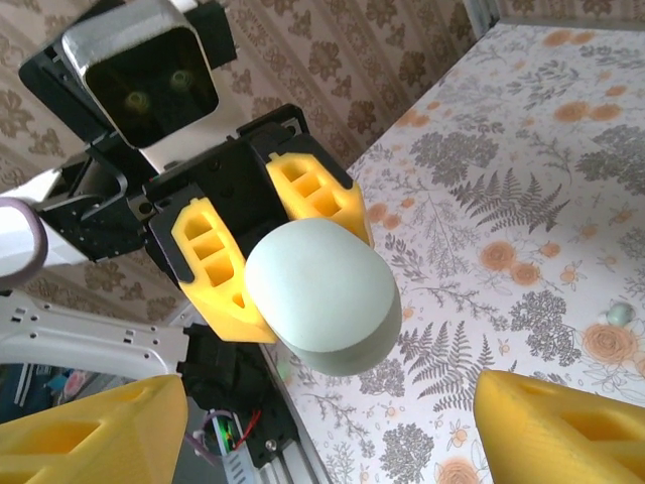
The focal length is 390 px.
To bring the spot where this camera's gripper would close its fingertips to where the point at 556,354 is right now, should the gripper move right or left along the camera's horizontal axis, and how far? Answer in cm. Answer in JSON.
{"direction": "right", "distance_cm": 22.7}

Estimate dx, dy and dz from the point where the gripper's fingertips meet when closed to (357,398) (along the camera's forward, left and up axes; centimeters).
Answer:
(38.5, -3.8, -15.6)

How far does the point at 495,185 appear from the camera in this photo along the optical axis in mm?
539

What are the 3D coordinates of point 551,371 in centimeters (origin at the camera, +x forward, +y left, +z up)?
(37.9, -22.0, -12.6)

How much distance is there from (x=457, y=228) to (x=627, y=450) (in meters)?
0.498

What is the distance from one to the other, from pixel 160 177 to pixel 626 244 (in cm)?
44.9

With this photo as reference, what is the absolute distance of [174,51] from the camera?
137 millimetres

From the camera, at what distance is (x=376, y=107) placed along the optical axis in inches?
31.62

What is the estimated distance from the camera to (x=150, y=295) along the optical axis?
0.781 metres

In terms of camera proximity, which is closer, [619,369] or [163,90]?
[163,90]

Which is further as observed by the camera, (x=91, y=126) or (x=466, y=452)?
(x=466, y=452)

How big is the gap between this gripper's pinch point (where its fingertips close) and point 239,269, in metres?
0.066

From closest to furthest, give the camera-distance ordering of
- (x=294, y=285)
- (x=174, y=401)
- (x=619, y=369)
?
(x=174, y=401), (x=294, y=285), (x=619, y=369)

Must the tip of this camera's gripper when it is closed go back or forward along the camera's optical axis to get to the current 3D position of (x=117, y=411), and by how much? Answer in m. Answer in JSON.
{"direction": "back", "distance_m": 0.021}

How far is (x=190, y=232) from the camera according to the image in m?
0.159

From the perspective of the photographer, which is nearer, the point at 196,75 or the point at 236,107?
the point at 196,75

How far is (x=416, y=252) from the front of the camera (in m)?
0.551

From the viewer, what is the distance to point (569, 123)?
1.726 ft

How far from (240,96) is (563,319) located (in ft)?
1.915

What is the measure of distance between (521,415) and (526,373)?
37.1 centimetres

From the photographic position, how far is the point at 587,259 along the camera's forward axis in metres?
0.418

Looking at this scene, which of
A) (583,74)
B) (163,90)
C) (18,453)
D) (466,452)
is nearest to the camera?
(18,453)

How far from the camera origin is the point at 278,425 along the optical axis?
20.09 inches

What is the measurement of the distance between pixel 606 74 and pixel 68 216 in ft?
2.171

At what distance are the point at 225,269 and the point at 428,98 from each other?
2.260ft

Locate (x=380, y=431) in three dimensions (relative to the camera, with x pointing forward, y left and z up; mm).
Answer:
(441, -62, -213)

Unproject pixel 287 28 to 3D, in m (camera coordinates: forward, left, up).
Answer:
(0.660, 0.064, 0.359)
